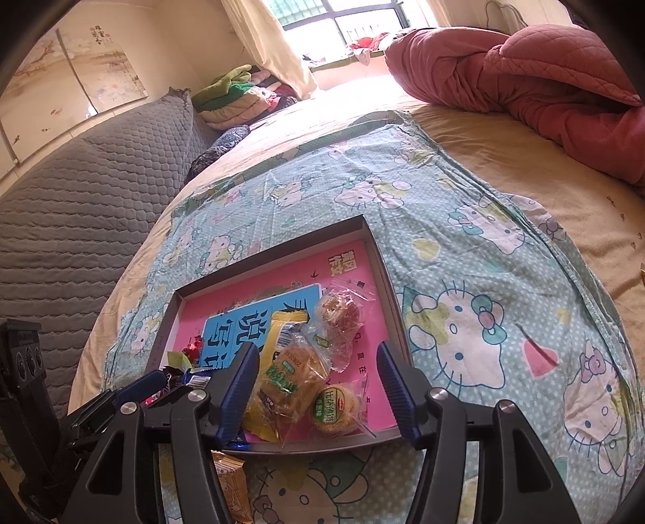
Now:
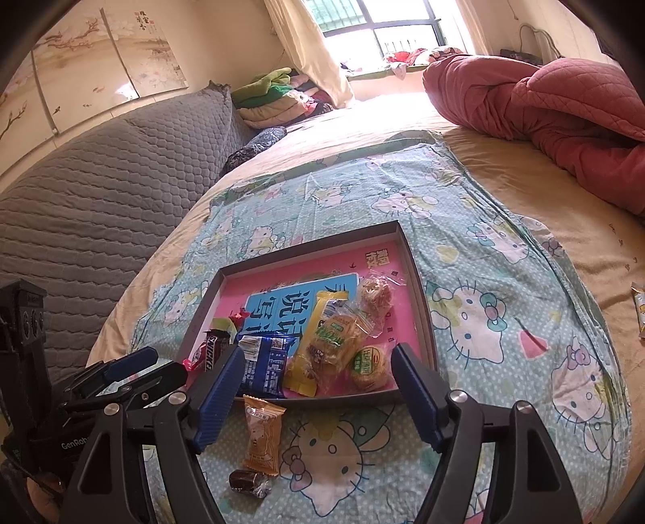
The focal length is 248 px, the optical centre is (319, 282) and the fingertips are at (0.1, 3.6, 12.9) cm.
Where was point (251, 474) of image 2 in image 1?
out of view
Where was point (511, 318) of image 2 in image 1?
[511, 325]
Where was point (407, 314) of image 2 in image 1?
[381, 331]
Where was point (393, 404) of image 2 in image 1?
[370, 449]
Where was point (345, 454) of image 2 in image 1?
[318, 505]
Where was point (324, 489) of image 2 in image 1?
out of view
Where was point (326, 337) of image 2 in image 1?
[276, 381]
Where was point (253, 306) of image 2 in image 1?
[210, 332]
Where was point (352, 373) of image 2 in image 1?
[314, 421]
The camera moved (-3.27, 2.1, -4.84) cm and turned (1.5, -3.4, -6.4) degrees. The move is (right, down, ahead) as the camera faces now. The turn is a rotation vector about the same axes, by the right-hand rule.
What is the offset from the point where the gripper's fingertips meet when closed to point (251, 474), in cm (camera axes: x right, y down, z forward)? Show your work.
Match in image 1: out of view, so can't triangulate
Depth by eye ≈ 16.1 cm
Right of the camera ≈ -5.9 cm
Down from the camera ≈ 16.7 cm
Offset = (right, down, depth) − fingertips = (-5.9, 16.7, 16.1) − (0.1, 3.6, 12.9) = (-6.0, 13.1, 3.2) cm
Between the fingers? no
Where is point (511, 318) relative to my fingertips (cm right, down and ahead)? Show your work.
Match in image 1: (511, 325)
Lens distortion: too large to triangulate
Depth by eye ≈ 19.4 cm
Right of the camera ≈ 19.4 cm
Down from the camera ≈ 3.7 cm
Offset = (right, down, depth) − fingertips = (19.4, 3.7, 19.4) − (0.1, 3.6, 12.9) = (19.3, 0.1, 6.5) cm
Between the fingers? no
